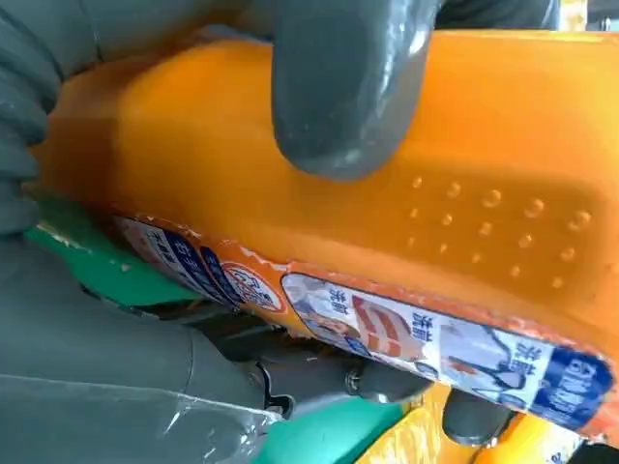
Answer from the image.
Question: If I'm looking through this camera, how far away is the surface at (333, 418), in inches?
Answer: 12.9 in.

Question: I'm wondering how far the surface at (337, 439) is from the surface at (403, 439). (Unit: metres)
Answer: 0.085 m.

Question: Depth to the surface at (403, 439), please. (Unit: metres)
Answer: 0.385 m.

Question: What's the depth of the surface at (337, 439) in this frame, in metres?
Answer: 0.337 m.

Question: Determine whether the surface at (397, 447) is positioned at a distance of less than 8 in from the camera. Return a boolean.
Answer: False

